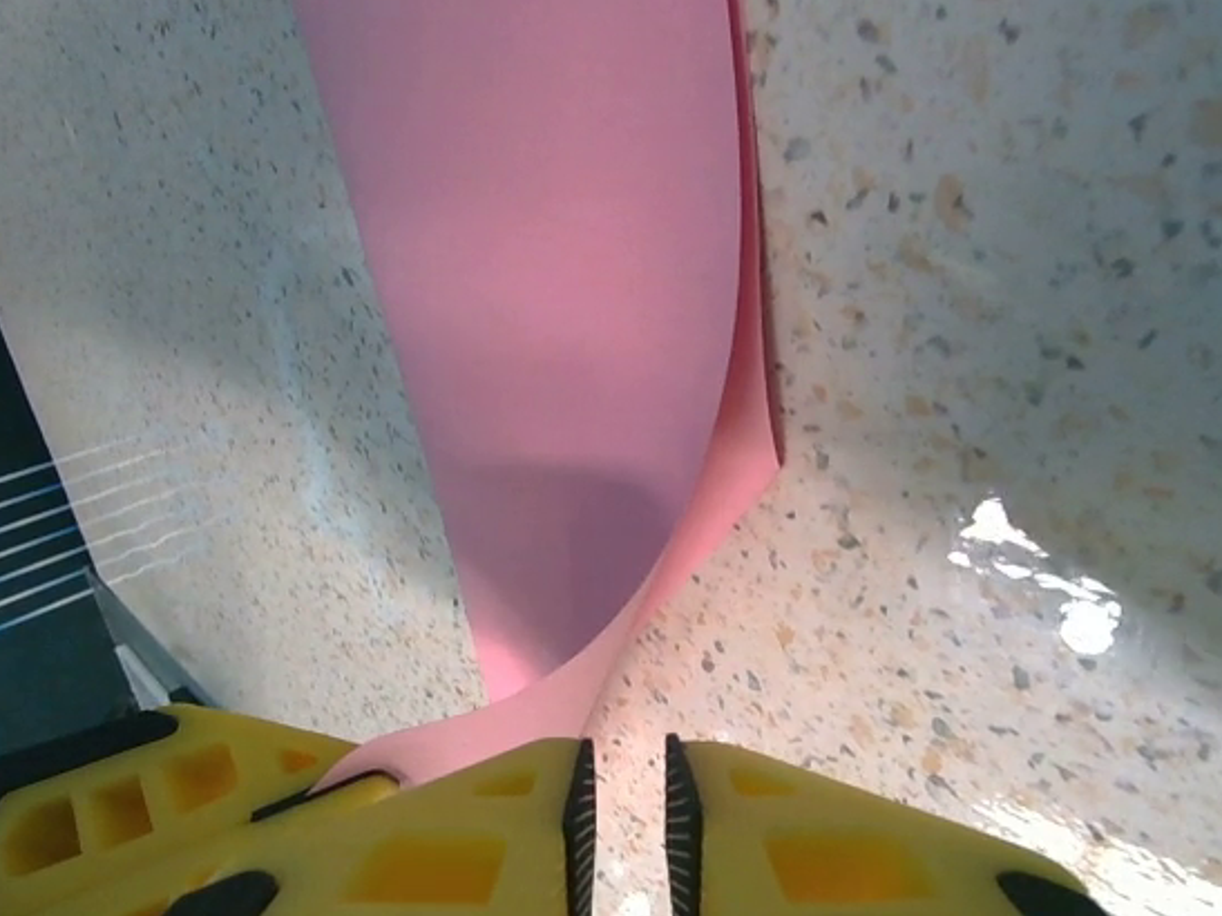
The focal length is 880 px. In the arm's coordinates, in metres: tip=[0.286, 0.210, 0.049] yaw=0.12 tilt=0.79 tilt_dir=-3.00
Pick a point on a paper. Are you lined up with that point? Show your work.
Paper: at (532, 88)
Where the gripper would land, going straight down: (853, 604)
Error right in the picture ≈ -0.062 m
Error up in the picture ≈ 0.063 m
Picture right, in the arm's axes = (cos(yaw), sin(yaw)) = (cos(0.12), sin(0.12)) = (0.993, 0.120)
Picture up, in the arm's axes = (-sin(yaw), cos(yaw)) = (-0.120, 0.993)
Move = error right × picture right + error up × picture up = -0.062 × (0.993, 0.120) + 0.063 × (-0.120, 0.993) = (-0.069, 0.055) m
New position = tip + move = (0.286, 0.210) + (-0.069, 0.055) = (0.217, 0.265) m
Length of the move = √((-0.069)² + 0.055²) = 0.088 m
Lined up (within 0.02 m)? 0.088 ≥ 0.02, so no
